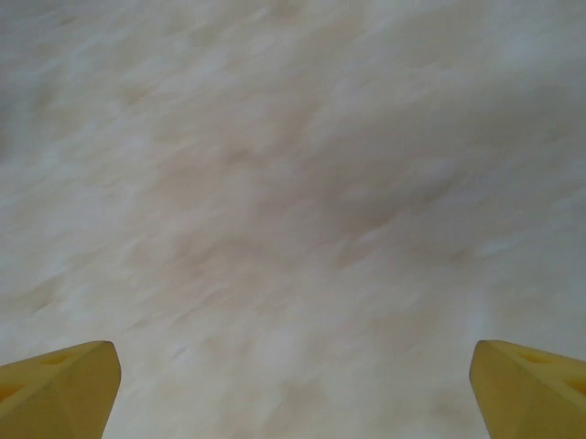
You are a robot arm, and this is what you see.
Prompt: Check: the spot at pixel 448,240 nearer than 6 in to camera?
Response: no

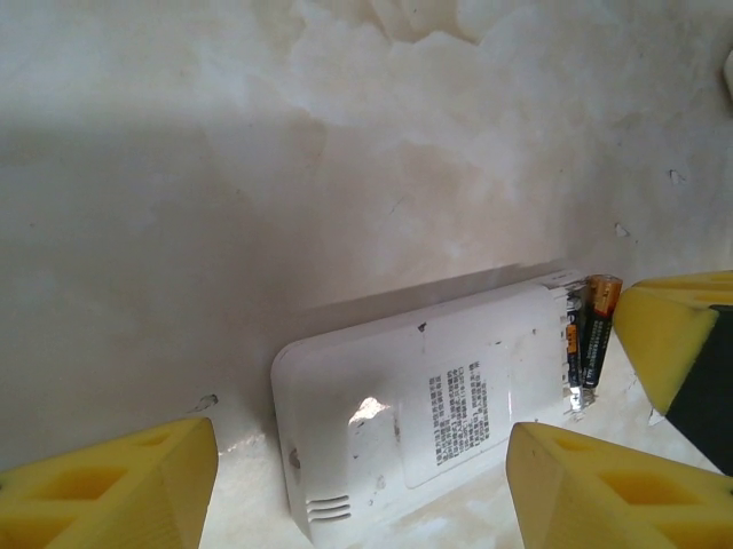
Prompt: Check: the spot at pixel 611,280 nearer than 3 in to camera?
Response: no

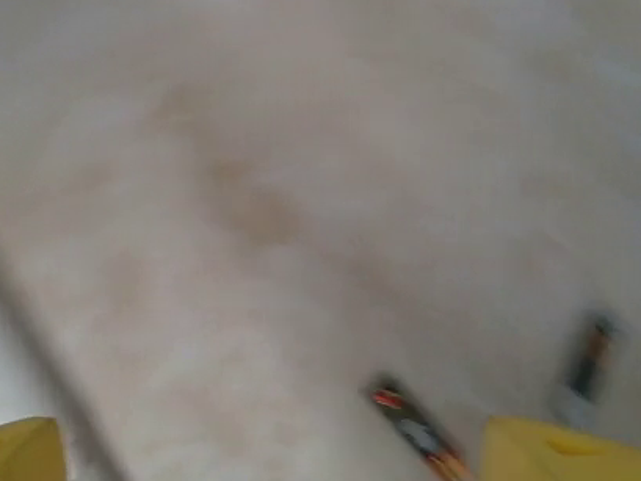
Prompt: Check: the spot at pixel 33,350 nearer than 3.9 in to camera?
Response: no

